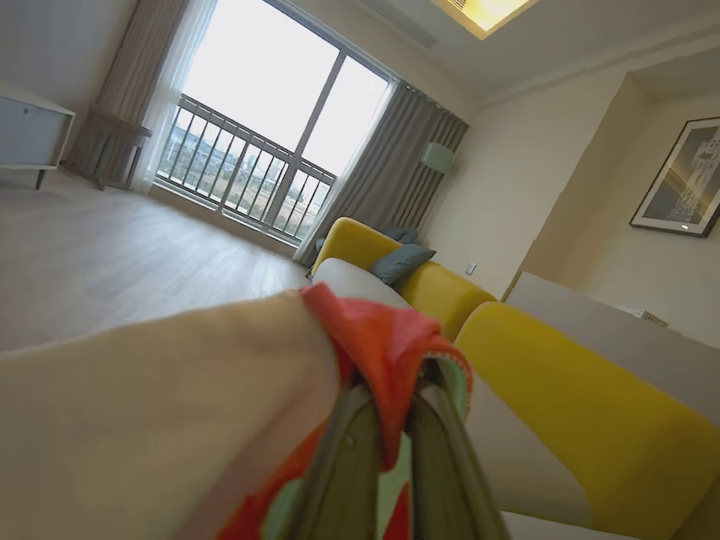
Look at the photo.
Could you figure out which of the point at <512, 301> and the point at <61, 31> is farther away? Use a full sentence.
=> Ranking the point at <512, 301> and the point at <61, 31> by depth, the farther comes out as the point at <61, 31>.
Could you figure out which of the point at <700, 24> and the point at <625, 448> is farther away? Use a full sentence.
=> Ranking the point at <700, 24> and the point at <625, 448> by depth, the farther comes out as the point at <700, 24>.
Could you figure out which of the point at <86, 219> and the point at <653, 146> is farther away? Use a full sentence.
=> Ranking the point at <86, 219> and the point at <653, 146> by depth, the farther comes out as the point at <86, 219>.
Distance from the point at <700, 24> to the point at <653, 146>? Use a full sentence.
=> As the crow flies, the point at <653, 146> to the point at <700, 24> is 0.60 m.
What's the camera depth reading for the point at <128, 106>? Use a full sentence.
=> From the lens, the point at <128, 106> is about 3.11 m away.
What's the as-the-crow-flies distance from the point at <625, 448> to the point at <86, 219>? Use a full sentence.
=> The distance separating the point at <625, 448> and the point at <86, 219> is roughly 2.75 m.
